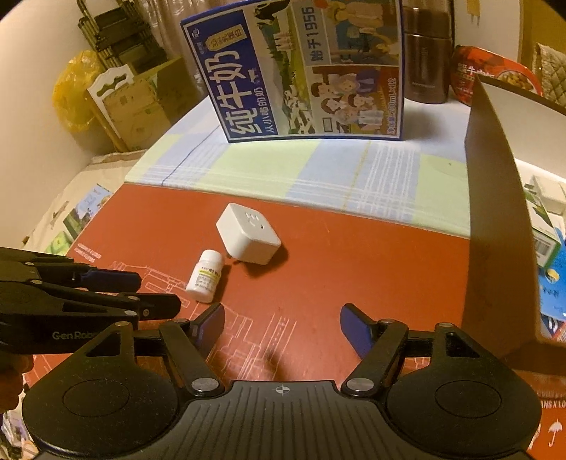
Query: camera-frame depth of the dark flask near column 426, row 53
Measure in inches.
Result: 12.7 inches
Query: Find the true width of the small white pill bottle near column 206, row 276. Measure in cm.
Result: 2.7 centimetres
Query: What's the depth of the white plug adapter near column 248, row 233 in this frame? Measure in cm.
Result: 22.9 centimetres
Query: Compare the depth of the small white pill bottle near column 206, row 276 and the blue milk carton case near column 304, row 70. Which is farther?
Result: the blue milk carton case
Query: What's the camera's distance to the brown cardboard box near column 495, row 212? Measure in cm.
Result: 15.4 centimetres
